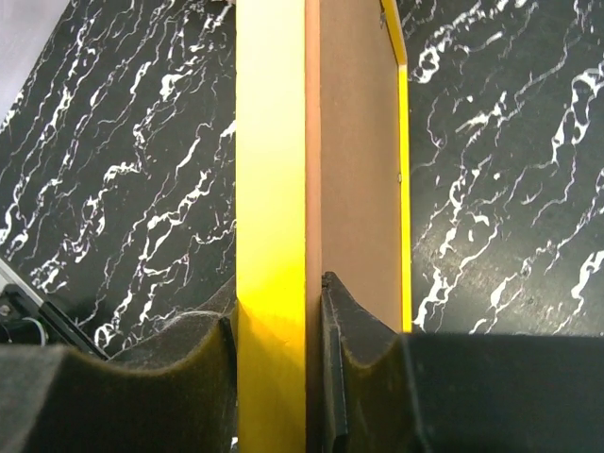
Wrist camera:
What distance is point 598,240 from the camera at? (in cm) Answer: 38.7 centimetres
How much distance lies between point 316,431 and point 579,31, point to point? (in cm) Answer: 48.7 centimetres
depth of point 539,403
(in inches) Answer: 1.2 inches
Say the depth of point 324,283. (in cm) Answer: 12.6 centimetres
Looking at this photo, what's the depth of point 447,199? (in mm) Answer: 436 millimetres
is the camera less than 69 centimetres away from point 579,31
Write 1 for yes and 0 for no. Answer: 1
